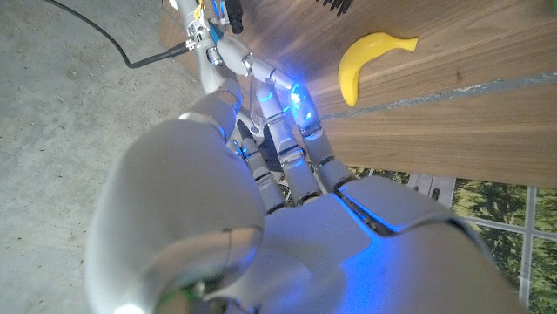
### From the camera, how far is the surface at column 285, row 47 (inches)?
16.8 inches, roughly.

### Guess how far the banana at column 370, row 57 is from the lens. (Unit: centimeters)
Looks like 32.0 centimeters.

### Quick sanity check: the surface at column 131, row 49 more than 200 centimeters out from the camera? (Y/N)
N.

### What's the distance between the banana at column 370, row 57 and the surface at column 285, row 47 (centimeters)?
It comes to 18.5 centimeters.

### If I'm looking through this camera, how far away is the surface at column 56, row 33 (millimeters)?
The depth is 578 millimeters.

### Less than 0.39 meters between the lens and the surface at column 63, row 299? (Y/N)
N.

